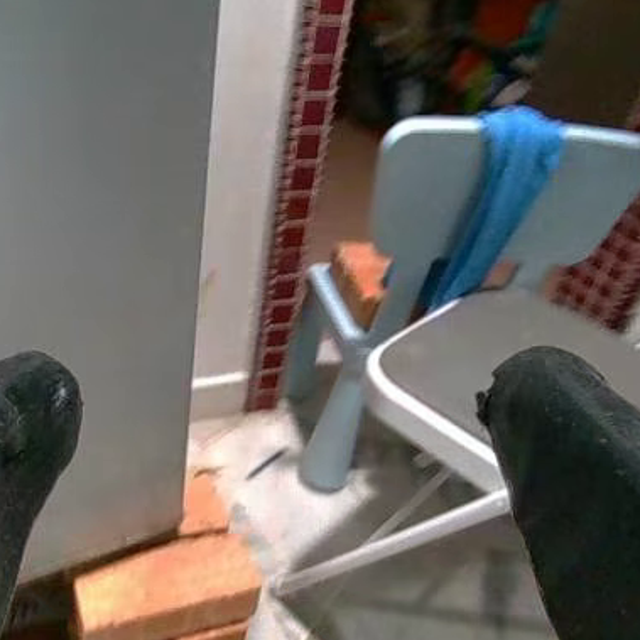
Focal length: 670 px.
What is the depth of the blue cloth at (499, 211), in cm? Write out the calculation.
True size ≈ 24.0 cm
Opposite edges: (479, 286), (527, 109)
Size in pixels = √((527 - 479)² + (286 - 109)²) = 183 px
Distance from the camera = focal length · true size / size in pixels = 670 · 24.0 / 183 = 87.9 cm
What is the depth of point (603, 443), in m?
0.07
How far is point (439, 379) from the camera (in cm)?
78.2
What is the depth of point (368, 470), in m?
1.26
